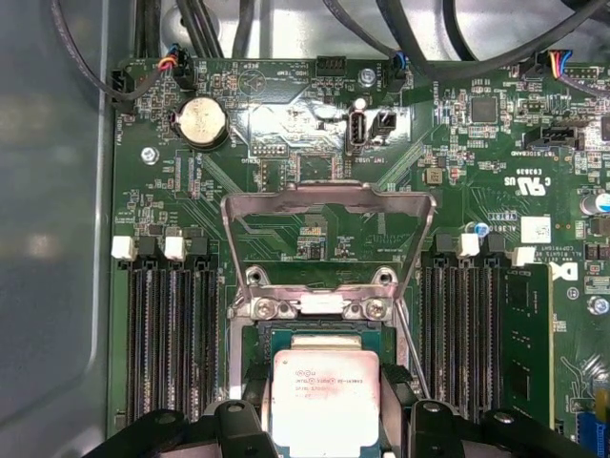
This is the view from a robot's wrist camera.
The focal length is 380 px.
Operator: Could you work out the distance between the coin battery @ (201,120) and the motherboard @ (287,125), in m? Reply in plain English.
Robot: The coin battery @ (201,120) and the motherboard @ (287,125) sit about 0.04 metres from each other.
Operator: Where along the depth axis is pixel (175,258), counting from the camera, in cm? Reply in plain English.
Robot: Seen from the camera, pixel (175,258) lies at a depth of 15 centimetres.
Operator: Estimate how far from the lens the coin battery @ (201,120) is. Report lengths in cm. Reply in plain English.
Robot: The estimated depth of the coin battery @ (201,120) from the camera is 16 centimetres.
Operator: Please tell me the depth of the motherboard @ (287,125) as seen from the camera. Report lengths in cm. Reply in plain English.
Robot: In this image, the depth of the motherboard @ (287,125) is roughly 17 centimetres.
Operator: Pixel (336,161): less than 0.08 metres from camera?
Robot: Nope
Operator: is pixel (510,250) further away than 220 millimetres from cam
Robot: Nope
